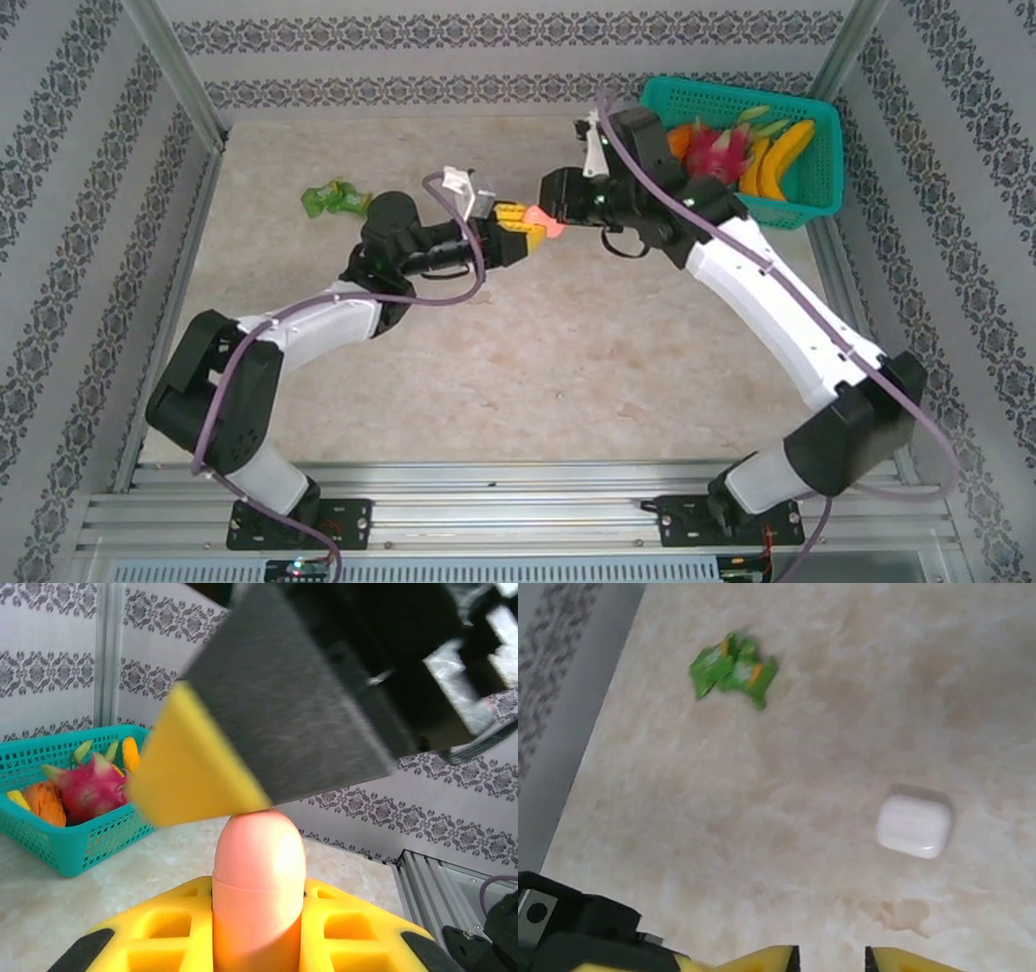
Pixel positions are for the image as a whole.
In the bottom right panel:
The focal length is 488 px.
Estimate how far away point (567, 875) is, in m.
0.611
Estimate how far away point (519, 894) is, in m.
0.146
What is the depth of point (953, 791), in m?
0.390
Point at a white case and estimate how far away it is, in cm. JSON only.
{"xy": [915, 824], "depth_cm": 37.6}
